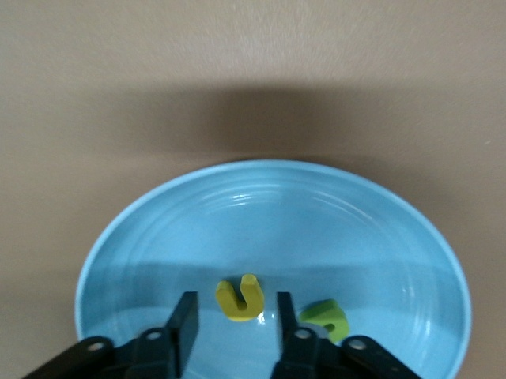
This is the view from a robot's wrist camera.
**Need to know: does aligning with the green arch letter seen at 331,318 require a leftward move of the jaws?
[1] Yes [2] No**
[2] No

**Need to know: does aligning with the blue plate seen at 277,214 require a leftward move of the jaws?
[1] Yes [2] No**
[2] No

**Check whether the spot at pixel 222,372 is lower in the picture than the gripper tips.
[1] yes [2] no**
[1] yes

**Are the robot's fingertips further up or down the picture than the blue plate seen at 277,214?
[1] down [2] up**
[1] down

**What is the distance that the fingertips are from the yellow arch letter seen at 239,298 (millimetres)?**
7 mm

